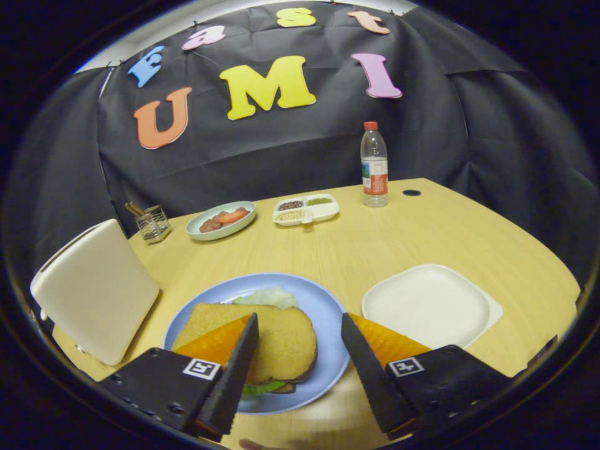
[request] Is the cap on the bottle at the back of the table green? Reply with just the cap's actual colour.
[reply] Red
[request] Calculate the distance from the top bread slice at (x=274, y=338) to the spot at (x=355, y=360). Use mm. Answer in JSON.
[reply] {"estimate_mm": 67}
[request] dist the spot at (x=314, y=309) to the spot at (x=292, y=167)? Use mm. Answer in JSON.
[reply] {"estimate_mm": 670}
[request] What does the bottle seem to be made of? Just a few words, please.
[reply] Clear plastic
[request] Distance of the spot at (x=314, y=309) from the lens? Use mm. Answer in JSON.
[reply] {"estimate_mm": 194}
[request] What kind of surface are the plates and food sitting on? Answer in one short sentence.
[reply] They are on a light wood-coloured table.
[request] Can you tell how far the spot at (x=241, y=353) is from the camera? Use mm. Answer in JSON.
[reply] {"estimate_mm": 86}
